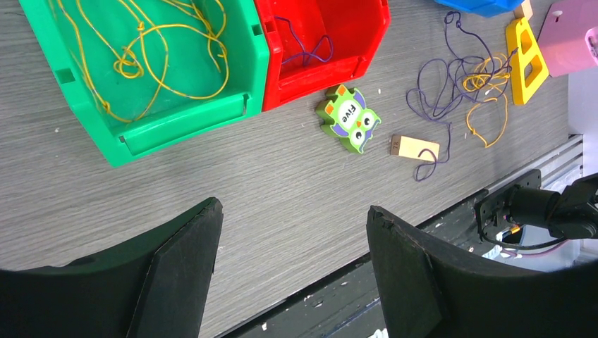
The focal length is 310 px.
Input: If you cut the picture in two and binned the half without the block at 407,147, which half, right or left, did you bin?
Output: left
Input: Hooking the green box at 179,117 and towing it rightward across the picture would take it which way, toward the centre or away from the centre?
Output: toward the centre
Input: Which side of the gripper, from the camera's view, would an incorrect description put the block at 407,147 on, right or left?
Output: left
